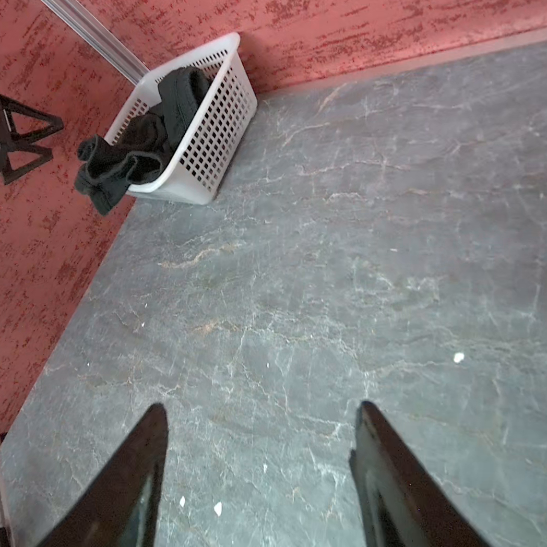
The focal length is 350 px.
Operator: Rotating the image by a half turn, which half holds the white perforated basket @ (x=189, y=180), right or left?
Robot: Right.
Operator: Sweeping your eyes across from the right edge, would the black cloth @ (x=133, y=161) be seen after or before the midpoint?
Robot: After.
